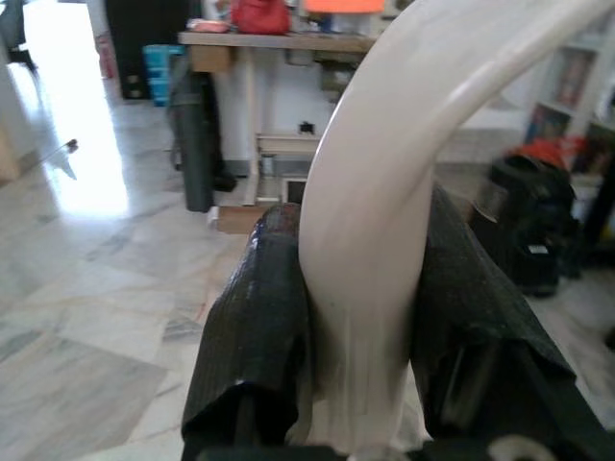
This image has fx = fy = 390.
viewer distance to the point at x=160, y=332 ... 41.4 inches.
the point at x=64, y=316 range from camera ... 42.7 inches.
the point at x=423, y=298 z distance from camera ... 2.5 inches.
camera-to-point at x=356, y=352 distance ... 2.7 inches.
